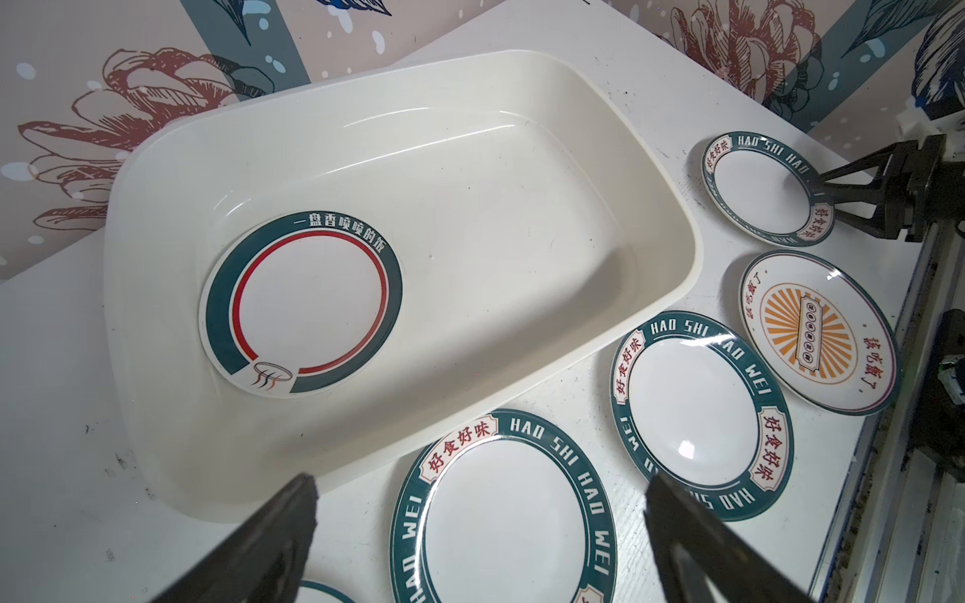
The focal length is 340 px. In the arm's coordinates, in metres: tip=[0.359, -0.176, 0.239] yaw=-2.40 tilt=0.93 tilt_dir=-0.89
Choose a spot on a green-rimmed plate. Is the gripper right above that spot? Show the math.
Green-rimmed plate: at (701, 415)
Spot straight below the gripper: (456, 480)
Error right in the picture ≈ 0.243 m
Error up in the picture ≈ 0.050 m
Picture right, in the arm's axes = (cos(yaw), sin(yaw)) = (cos(-2.40), sin(-2.40)) = (-0.737, -0.675)
Picture up, in the arm's axes = (-sin(yaw), cos(yaw)) = (0.675, -0.737)
Move = error right × picture right + error up × picture up = 0.243 × (-0.737, -0.675) + 0.050 × (0.675, -0.737) = (-0.145, -0.201) m
Goal = tip + move = (0.359, -0.176) + (-0.145, -0.201) = (0.214, -0.377) m
Length of the move = √((-0.145)² + (-0.201)²) = 0.248 m
Lined up (within 0.02 m)? 0.248 ≥ 0.02, so no
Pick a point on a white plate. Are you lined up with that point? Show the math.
White plate: at (504, 530)
Spot straight below the gripper: (456, 480)
Error right in the picture ≈ 0.041 m
Error up in the picture ≈ -0.035 m
Picture right, in the arm's axes = (cos(yaw), sin(yaw)) = (cos(-2.40), sin(-2.40)) = (-0.737, -0.675)
Picture up, in the arm's axes = (-sin(yaw), cos(yaw)) = (0.675, -0.737)
Move = error right × picture right + error up × picture up = 0.041 × (-0.737, -0.675) + (-0.035) × (0.675, -0.737) = (-0.054, -0.002) m
Goal = tip + move = (0.359, -0.176) + (-0.054, -0.002) = (0.305, -0.178) m
Length of the move = √((-0.054)² + (-0.002)²) = 0.054 m
Lined up (within 0.02 m)? 0.054 ≥ 0.02, so no
